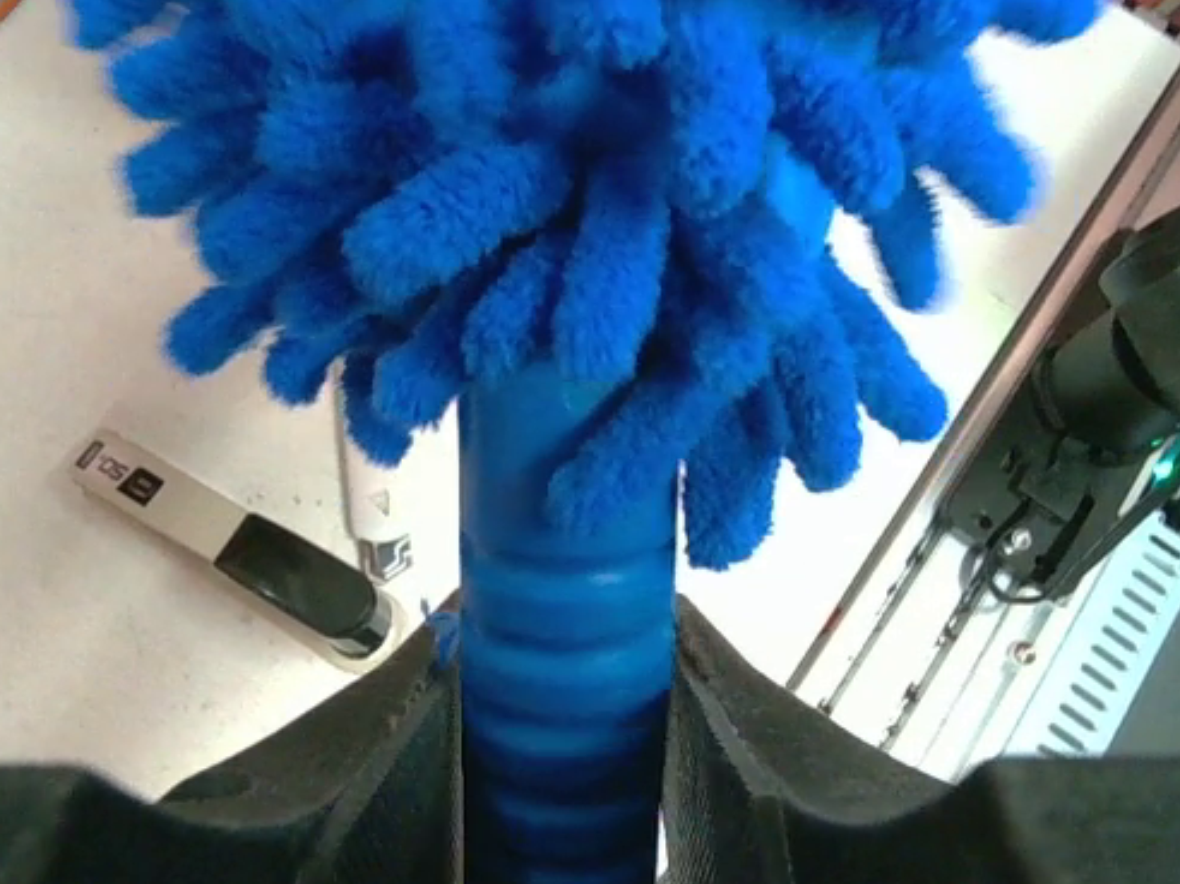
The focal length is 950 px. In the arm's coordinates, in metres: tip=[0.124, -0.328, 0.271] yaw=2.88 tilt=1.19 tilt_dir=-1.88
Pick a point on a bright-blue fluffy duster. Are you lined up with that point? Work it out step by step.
Bright-blue fluffy duster: at (465, 150)
Spot straight below the gripper: (563, 609)
Gap right in the picture ≈ -0.016 m
Gap up in the picture ≈ 0.029 m
Picture right, in the arm's axes = (cos(yaw), sin(yaw)) = (cos(2.88), sin(2.88)) = (-0.966, 0.259)
Picture up, in the arm's axes = (-sin(yaw), cos(yaw)) = (-0.259, -0.966)
Move = gap right × picture right + gap up × picture up = -0.016 × (-0.966, 0.259) + 0.029 × (-0.259, -0.966) = (0.008, -0.032) m
New position = tip + move = (0.124, -0.328) + (0.008, -0.032) = (0.132, -0.360) m
Length of the move = √(0.008² + (-0.032)²) = 0.033 m
Lined up (within 0.02 m)? 0.033 ≥ 0.02, so no
